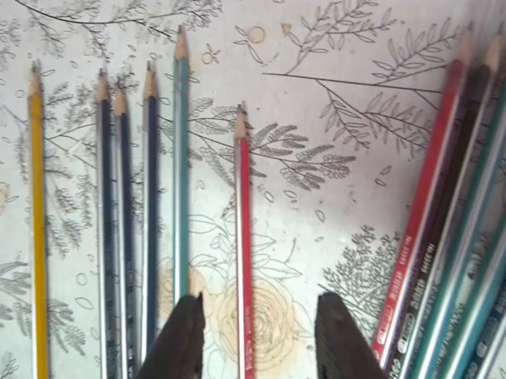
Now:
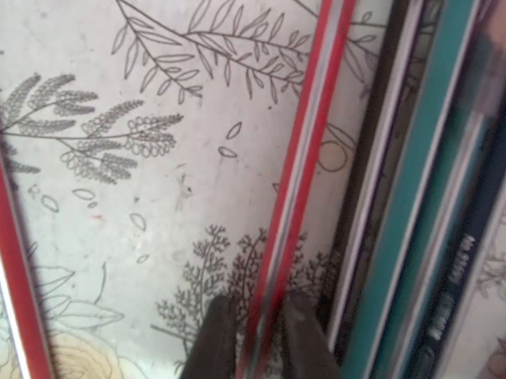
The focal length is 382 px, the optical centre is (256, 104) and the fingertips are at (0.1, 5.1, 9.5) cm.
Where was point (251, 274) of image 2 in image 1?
[386, 260]
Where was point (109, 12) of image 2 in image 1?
[322, 96]
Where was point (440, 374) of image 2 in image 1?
[499, 336]
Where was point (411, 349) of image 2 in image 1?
[484, 318]
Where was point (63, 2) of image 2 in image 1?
[298, 87]
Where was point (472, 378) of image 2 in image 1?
out of view
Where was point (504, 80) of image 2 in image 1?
out of view
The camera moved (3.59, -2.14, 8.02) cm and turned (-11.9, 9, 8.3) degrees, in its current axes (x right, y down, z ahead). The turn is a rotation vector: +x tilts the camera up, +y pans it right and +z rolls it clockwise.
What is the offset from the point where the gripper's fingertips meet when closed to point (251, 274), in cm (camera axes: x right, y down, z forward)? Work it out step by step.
In image 1: (386, 260)
Lens distortion: small
Without the rotation = (386, 260) rotated by (11.9, -9, -8.3) degrees = (330, 155)
Parallax in y = 155 - 274 = -119 px
Pixels from centre = 155 - 104 = 51 px
Depth = (focal length * move down - pixels from centre * move ahead) / parallax = (382 * (-2.14) - 51 * 8.02) / (-119) = (-817.48 - 409.02) / (-119) = -1226.5 / (-119) = 10.3 cm
Right of the camera: about -0.1 cm
Down from the camera: about 4.3 cm
Offset = (right, down, depth) - fingertips = (-0.1, 4.3, 10.3) - (0.1, 5.1, 9.5) = (-0.2, -0.8, 0.8) cm
Is that point where the fingertips would close? maybe
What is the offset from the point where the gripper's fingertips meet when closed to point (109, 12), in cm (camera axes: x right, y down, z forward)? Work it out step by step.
In image 1: (322, 96)
Lens distortion: small
Without the rotation = (322, 96) rotated by (11.9, -9, -8.3) degrees = (255, 11)
Parallax in x = 255 - 109 = 146 px
Pixels from centre = 255 - 256 = -1 px
Depth = (focal length * move right - pixels from centre * move ahead) / parallax = (382 * 3.59 - (-1) * 8.02) / 146 = (1371.38 - (-8.02)) / 146 = 1379.4 / 146 = 9.4 cm
Right of the camera: about -3.6 cm
Down from the camera: about -2.1 cm
Offset = (right, down, depth) - fingertips = (-3.6, -2.1, 9.4) - (0.1, 5.1, 9.5) = (-3.7, -7.2, -0.1) cm
Is that point where the fingertips would close? no
